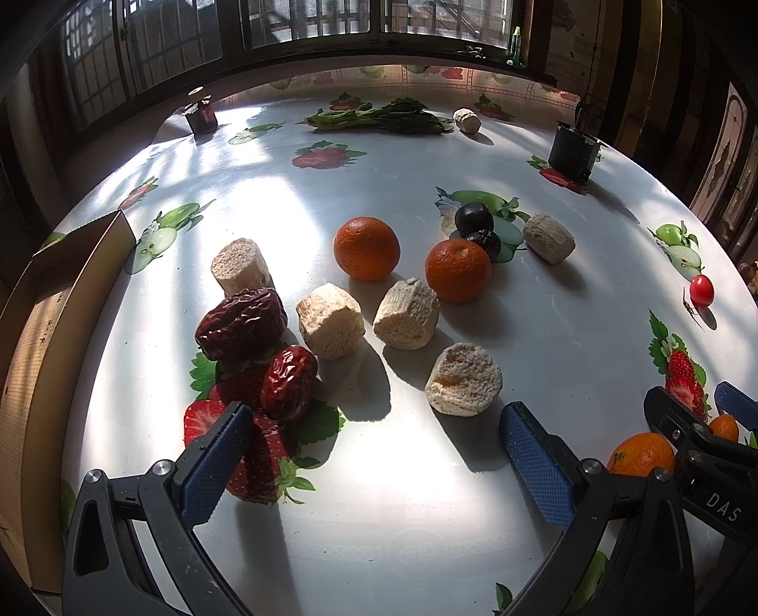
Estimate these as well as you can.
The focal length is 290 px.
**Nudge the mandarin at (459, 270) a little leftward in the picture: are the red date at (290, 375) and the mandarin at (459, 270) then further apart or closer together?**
closer together

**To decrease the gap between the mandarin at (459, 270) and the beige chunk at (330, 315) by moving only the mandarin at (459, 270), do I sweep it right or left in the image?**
left

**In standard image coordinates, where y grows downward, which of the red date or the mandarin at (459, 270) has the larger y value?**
the red date

